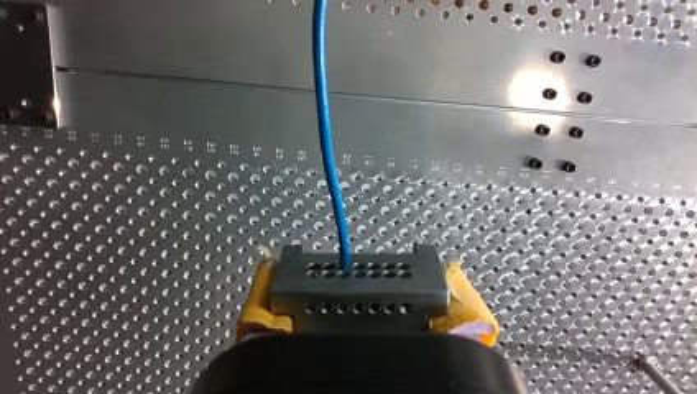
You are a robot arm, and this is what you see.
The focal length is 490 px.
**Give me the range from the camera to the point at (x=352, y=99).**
roughly 424mm

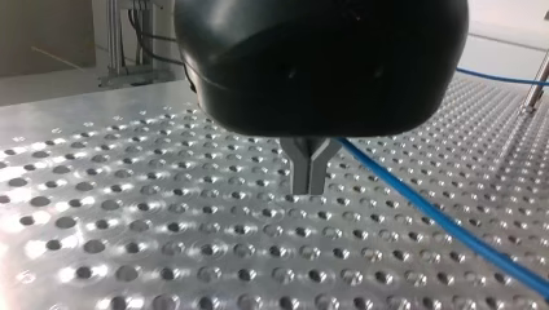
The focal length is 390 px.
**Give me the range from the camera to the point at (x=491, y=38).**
roughly 978mm

